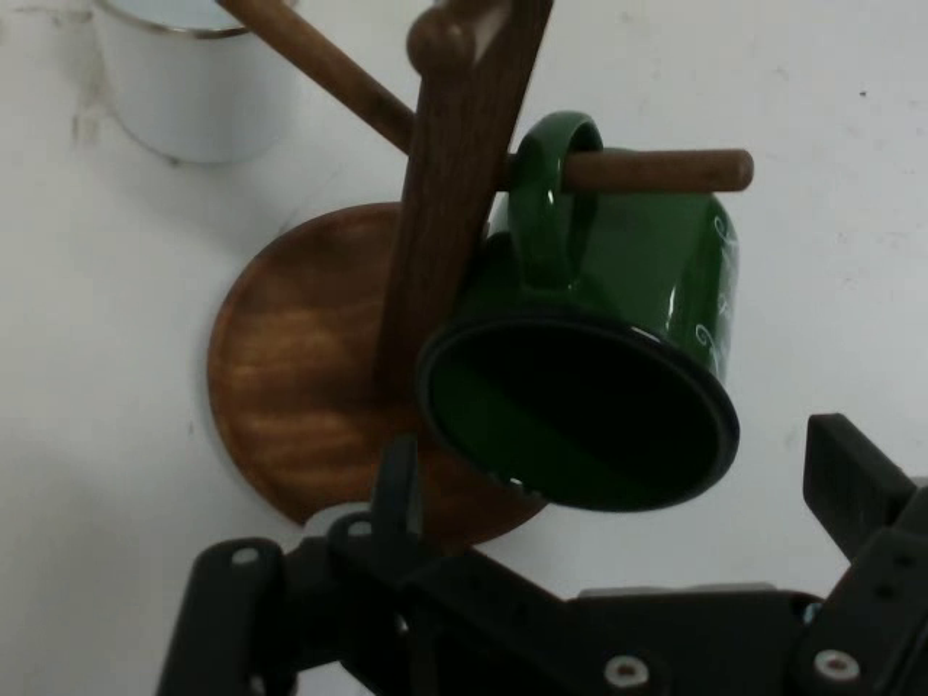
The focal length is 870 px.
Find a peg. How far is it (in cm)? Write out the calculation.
Pixel: (651, 170)
Edges: (566, 172), (753, 170)
Size in the image = √((753 − 566)² + (172 − 170)²) = 187 px
Real size ≈ 4.3 cm
Distance from the camera = focal length × real size ÷ size in the image = 870 × 4.3 ÷ 187 = 20.0 cm
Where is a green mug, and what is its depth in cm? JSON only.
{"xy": [637, 290], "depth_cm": 22.1}
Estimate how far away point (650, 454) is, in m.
0.26
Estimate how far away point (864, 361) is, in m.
0.39
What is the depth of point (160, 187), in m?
0.35
